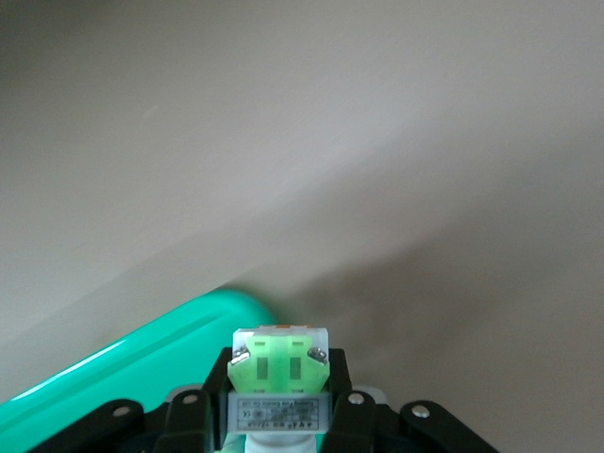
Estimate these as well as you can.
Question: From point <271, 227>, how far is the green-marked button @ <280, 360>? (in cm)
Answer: Close to 13.4 cm.

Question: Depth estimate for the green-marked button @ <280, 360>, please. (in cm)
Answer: Maybe 13.5 cm.

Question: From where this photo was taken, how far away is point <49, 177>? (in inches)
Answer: Roughly 11.0 in from the viewpoint.

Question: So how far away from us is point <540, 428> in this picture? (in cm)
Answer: 25.3 cm or so.

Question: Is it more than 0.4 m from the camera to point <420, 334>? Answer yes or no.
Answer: No

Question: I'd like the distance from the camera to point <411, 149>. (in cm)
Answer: Around 23.6 cm.

